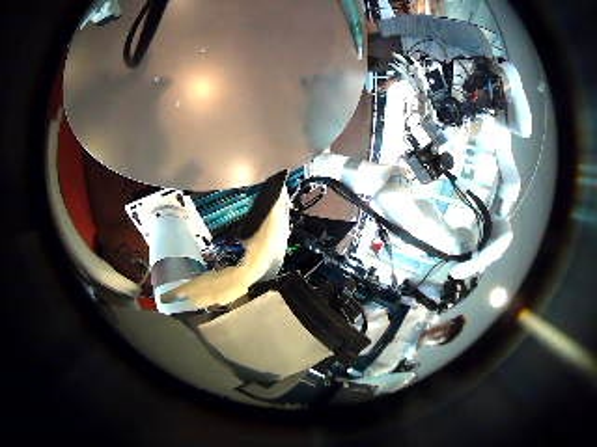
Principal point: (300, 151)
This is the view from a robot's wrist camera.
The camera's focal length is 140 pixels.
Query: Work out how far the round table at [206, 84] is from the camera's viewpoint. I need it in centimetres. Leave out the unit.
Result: 15.3
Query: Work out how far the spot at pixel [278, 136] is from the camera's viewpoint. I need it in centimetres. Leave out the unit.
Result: 26.2
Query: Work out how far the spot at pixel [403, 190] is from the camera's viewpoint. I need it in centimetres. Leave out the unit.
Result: 27.0
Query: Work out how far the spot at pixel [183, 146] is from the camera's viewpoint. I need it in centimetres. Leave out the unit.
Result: 15.0
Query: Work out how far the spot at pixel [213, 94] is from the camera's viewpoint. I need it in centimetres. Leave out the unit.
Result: 16.3
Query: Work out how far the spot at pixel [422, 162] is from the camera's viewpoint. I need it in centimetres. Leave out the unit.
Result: 17.2
